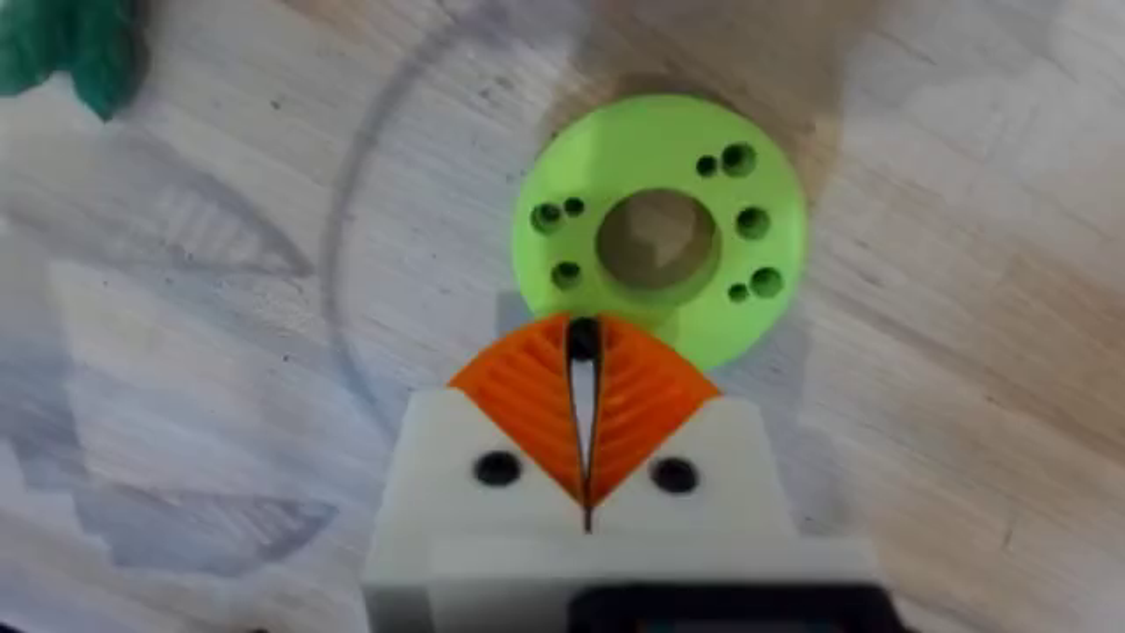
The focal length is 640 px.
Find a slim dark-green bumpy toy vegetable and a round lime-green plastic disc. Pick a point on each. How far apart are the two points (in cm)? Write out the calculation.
Slim dark-green bumpy toy vegetable: at (72, 43), depth ≈ 18.1 cm
Round lime-green plastic disc: at (654, 150), depth ≈ 18.2 cm
Difference across the image ≈ 16.7 cm
Depth difference = 18.2 - 18.1 = 0.1 cm
Straight-line distance = sqrt(difference across the image^2 + depth difference^2) = sqrt(16.7^2 + 0.1^2) = 16.7 cm
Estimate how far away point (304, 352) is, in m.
0.233
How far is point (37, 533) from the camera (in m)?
0.270
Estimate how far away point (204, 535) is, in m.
0.266
